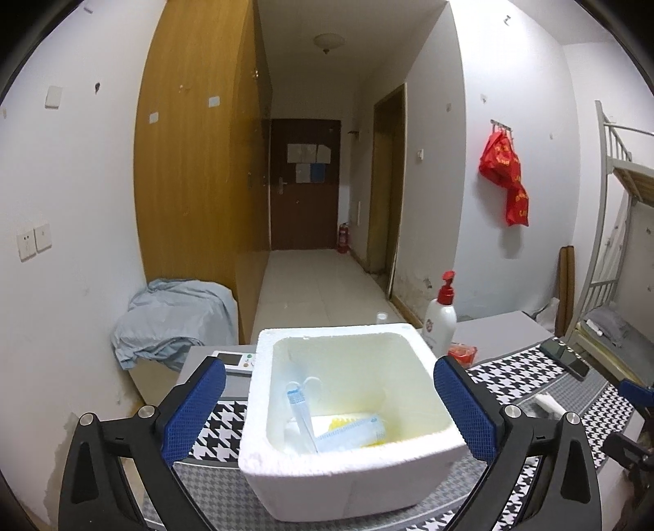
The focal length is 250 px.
Range to the face mask at (348,429)?
0.272 meters

Report the depth value at the spot at pixel (387,476).
0.137 meters

How far away from the viewer does the spot at pixel (141,303) sit?
1.058 meters

Tell me how far into the scene the spot at pixel (443,420) sits, measured from the camera.
0.173 meters

The spot at pixel (275,223) — depth?
3.712 meters

Which is the more distant of the spot at pixel (467,317) and the spot at pixel (455,349)?
the spot at pixel (467,317)

how about the spot at pixel (355,410), is it farther than 0.5 meters from the camera
no

